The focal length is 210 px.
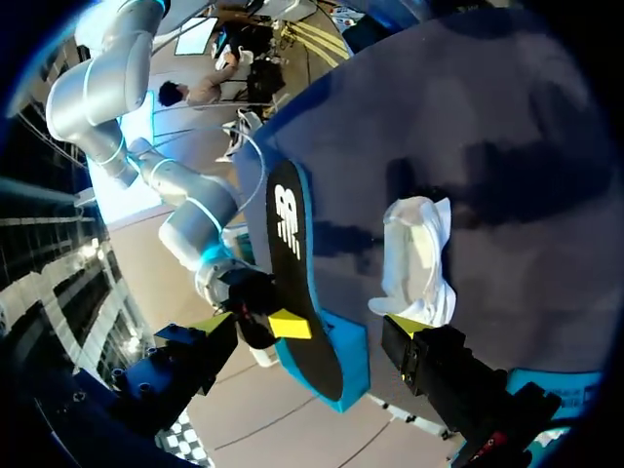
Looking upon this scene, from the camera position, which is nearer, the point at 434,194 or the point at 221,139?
the point at 434,194

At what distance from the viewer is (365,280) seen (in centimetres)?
46.9

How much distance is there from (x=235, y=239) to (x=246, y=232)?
0.114m

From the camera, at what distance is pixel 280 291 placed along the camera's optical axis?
199mm

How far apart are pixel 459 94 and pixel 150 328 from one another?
10.010 feet

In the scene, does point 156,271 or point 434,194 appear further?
point 156,271

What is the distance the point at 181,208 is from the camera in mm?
336

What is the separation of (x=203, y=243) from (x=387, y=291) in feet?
1.078

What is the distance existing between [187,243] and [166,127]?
189.3cm

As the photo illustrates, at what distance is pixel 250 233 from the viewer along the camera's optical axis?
97.4cm

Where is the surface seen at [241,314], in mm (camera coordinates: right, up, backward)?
(-85, -93, -233)

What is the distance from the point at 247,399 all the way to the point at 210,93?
2976 millimetres

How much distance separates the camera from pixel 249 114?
1.288m

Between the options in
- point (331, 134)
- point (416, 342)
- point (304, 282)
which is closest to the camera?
point (416, 342)

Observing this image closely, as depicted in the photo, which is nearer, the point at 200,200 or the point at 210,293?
the point at 210,293

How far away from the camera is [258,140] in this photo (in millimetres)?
679

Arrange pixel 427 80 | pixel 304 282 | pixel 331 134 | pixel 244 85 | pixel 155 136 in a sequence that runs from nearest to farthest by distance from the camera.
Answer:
pixel 304 282, pixel 427 80, pixel 331 134, pixel 155 136, pixel 244 85

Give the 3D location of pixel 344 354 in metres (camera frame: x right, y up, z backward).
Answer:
(0.086, -0.291, -0.457)

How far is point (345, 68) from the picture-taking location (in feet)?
1.058

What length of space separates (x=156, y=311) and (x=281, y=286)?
259.8cm

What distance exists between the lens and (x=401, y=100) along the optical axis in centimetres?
27.2

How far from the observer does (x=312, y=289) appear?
0.158m

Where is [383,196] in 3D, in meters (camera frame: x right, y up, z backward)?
(0.140, 0.081, -0.371)
